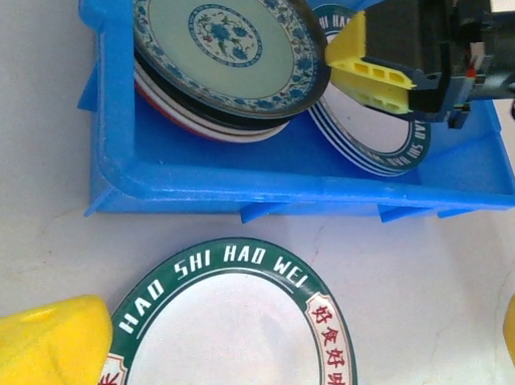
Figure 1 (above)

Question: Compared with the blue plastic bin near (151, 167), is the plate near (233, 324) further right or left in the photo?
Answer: right

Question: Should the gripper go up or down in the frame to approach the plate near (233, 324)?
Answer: down

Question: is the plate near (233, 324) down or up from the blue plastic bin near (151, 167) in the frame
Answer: down

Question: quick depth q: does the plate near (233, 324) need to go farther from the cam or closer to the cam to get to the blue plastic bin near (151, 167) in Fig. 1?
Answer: closer

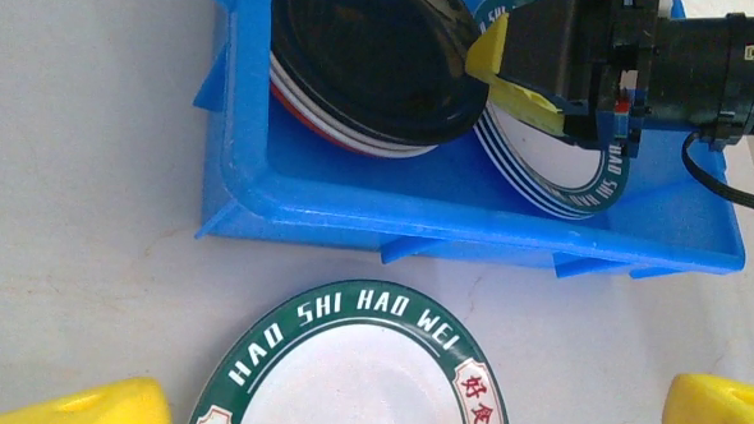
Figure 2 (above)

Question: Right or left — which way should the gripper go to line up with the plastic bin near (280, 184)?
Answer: left

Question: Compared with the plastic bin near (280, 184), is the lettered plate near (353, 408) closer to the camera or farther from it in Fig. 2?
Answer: farther

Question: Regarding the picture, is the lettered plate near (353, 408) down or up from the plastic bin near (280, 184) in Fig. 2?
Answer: down

